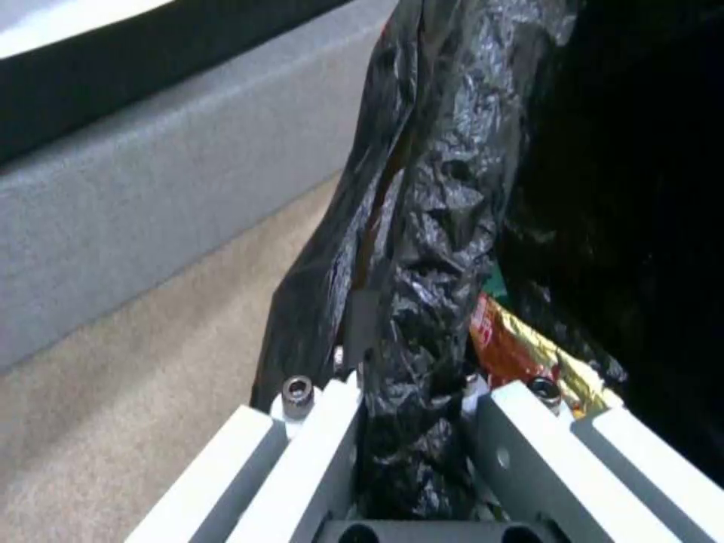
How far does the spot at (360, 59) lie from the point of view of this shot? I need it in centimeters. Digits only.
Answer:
45.9
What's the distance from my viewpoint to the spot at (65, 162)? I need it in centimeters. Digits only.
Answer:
28.3
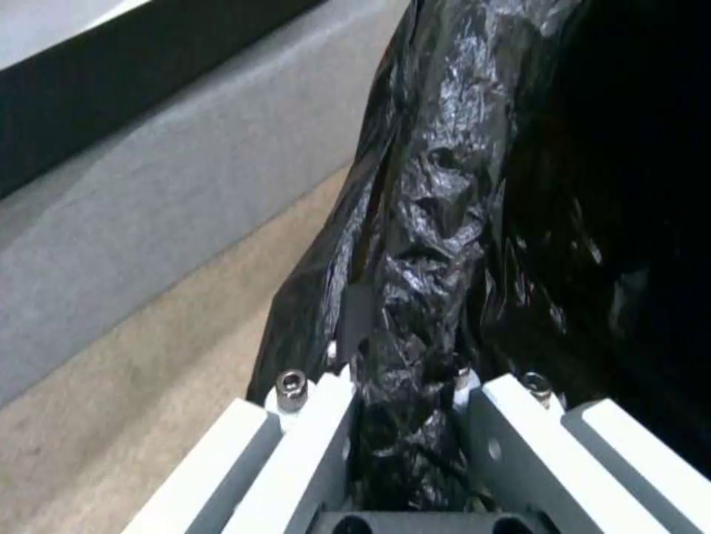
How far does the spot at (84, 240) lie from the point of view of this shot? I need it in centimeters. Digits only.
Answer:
31.0
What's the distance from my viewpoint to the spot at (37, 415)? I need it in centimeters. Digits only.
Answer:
35.8
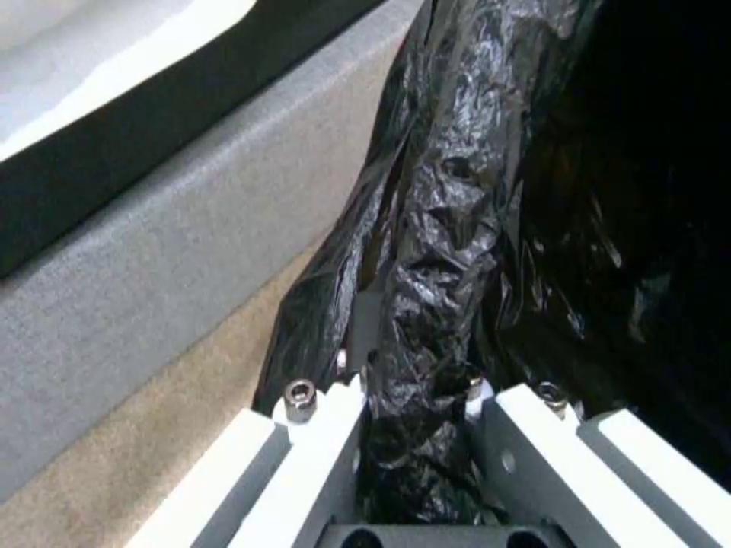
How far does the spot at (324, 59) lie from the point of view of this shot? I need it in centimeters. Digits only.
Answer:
37.0
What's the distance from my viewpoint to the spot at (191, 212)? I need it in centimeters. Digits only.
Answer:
32.0
